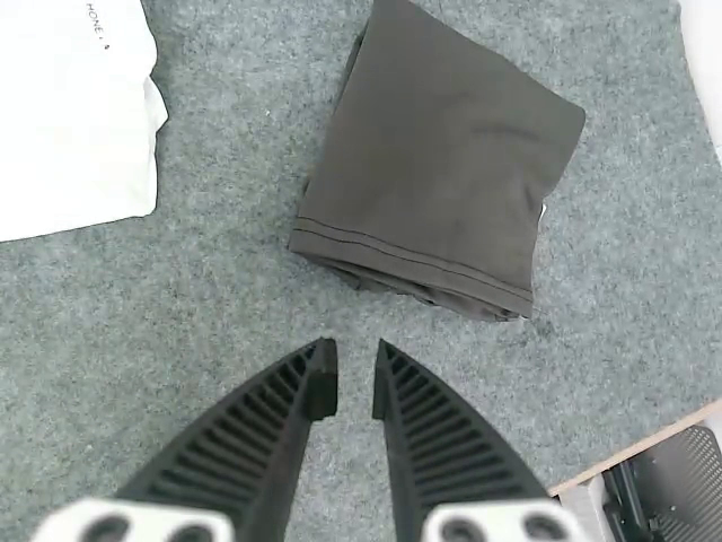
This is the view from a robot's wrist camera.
Say whether the white shirt at (68, 112) is located less than 650 mm from the camera that shot this. Write 1 for yes and 0 for no.
1
What distance is the spot at pixel (688, 140) from the camera at in mm?
377
Estimate how far from the lens the spot at pixel (555, 394) is. [mm]
336
Compute the depth of the folded dark shirt at (440, 169) in camera coordinates. [mm]
308
Please tell me the depth of the spot at pixel (256, 202) as seen from the camera. [mm]
291
Work out which of the spot at pixel (18, 167) and the spot at pixel (674, 165) is closer to the camera.
spot at pixel (18, 167)
how far away is the spot at pixel (300, 105) from the camera in this shot
[mm]
300
